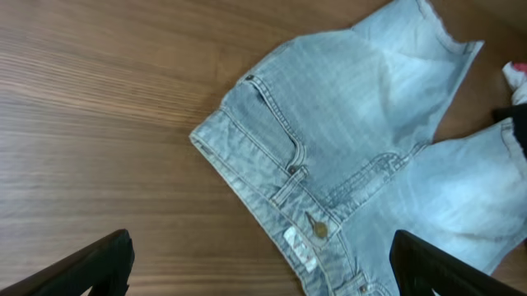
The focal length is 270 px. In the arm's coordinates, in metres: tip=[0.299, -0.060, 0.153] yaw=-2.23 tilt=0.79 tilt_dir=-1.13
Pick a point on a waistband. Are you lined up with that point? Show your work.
Waistband: pixel (273, 194)
Spot straight below the gripper: (186, 222)
Offset right in the image ≈ 0.088 m
Offset up in the image ≈ 0.028 m
Image right, in the arm's axes = (cos(yaw), sin(yaw)) = (cos(-2.23), sin(-2.23)) = (-0.612, -0.790)
Image up, in the arm's axes = (-sin(yaw), cos(yaw)) = (0.790, -0.612)
Move = offset right * image right + offset up * image up = 0.088 * (-0.612, -0.790) + 0.028 * (0.790, -0.612) = (-0.032, -0.087) m
Target = tip + move = (0.299, -0.060) + (-0.032, -0.087) = (0.267, -0.147) m
Length of the move = sqrt((-0.032)^2 + (-0.087)^2) = 0.093 m
Lined up (within 0.02 m)? 0.093 >= 0.02, so no
